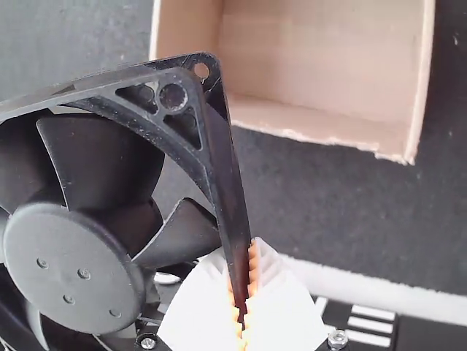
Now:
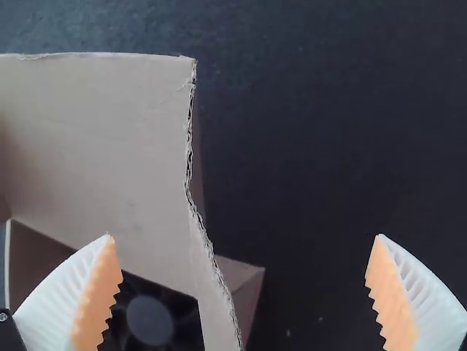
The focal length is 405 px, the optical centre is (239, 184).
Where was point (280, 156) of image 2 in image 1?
out of view
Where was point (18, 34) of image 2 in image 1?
out of view
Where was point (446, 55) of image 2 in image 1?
out of view
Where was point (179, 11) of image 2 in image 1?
out of view
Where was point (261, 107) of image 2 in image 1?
out of view
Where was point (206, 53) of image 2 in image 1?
out of view
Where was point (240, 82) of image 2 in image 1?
out of view
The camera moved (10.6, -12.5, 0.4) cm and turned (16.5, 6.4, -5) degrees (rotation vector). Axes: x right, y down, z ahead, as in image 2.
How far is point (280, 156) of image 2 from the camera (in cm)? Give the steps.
Match in image 1: out of view, so can't triangulate
Depth by eye ~ 28.3 cm
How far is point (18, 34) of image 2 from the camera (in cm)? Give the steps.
Match in image 1: out of view, so can't triangulate
Depth by eye ~ 37.2 cm
